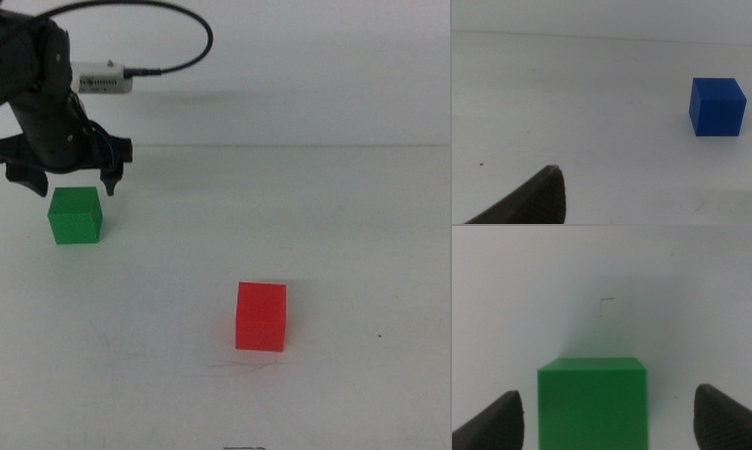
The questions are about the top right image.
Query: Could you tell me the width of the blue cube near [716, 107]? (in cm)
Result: The blue cube near [716, 107] is approximately 6.7 centimetres in width.
